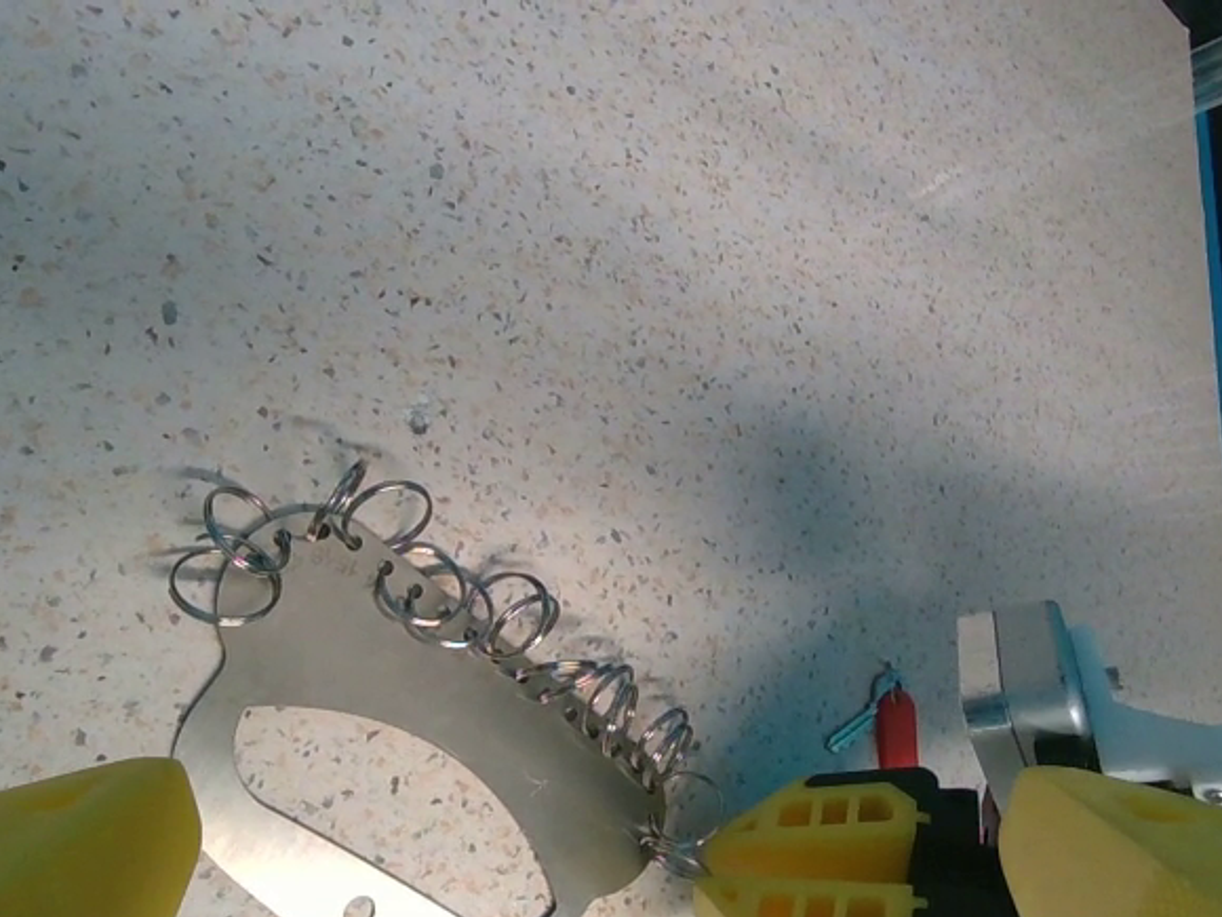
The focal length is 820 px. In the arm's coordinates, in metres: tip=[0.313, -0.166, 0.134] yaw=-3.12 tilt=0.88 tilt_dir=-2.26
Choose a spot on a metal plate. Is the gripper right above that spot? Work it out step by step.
Metal plate: at (325, 652)
Going straight down, the gripper lands at: (270, 716)
Error right in the picture ~ 0.012 m
Error up in the picture ~ 0.015 m
Picture right, in the arm's axes = (cos(yaw), sin(yaw)) = (cos(-3.12), sin(-3.12)) = (-1.000, -0.022)
Picture up, in the arm's axes = (-sin(yaw), cos(yaw)) = (0.022, -1.000)
Move = error right * picture right + error up * picture up = 0.012 * (-1.000, -0.022) + 0.015 * (0.022, -1.000) = (-0.012, -0.015) m
New position = tip + move = (0.313, -0.166) + (-0.012, -0.015) = (0.301, -0.181) m
Distance to move = sqrt((-0.012)**2 + (-0.015)**2) = 0.019 m
Lined up (within 0.02 m)? 0.019 < 0.02, so yes
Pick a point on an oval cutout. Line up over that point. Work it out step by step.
Oval cutout: at (367, 785)
Going straight down, the gripper lands at: (270, 716)
Error right in the picture ~ 0.025 m
Error up in the picture ~ -0.019 m
Picture right, in the arm's axes = (cos(yaw), sin(yaw)) = (cos(-3.12), sin(-3.12)) = (-1.000, -0.022)
Picture up, in the arm's axes = (-sin(yaw), cos(yaw)) = (0.022, -1.000)
Move = error right * picture right + error up * picture up = 0.025 * (-1.000, -0.022) + (-0.019) * (0.022, -1.000) = (-0.025, 0.018) m
New position = tip + move = (0.313, -0.166) + (-0.025, 0.018) = (0.288, -0.148) m
Distance to move = sqrt((-0.025)**2 + 0.018**2) = 0.031 m
Lined up before moving (within 0.02 m)? 0.031 >= 0.02, so no
